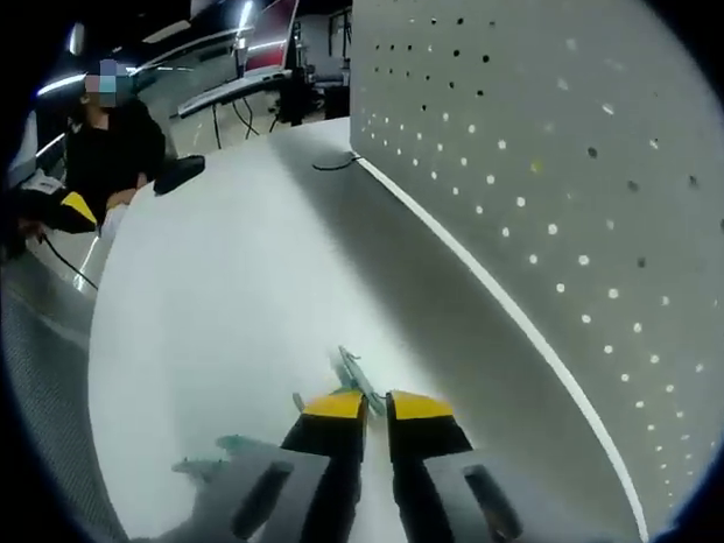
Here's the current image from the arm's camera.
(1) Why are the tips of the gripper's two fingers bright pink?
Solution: They aren't pink; the finger tips are yellow and black.
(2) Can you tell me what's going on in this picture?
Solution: A gripper reaches over a white table with a few small greenish objects on it, beside an upright panel full of holes, while a person in dark clothes is off to the left.
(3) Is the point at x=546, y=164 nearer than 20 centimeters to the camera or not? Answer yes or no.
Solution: Yes.
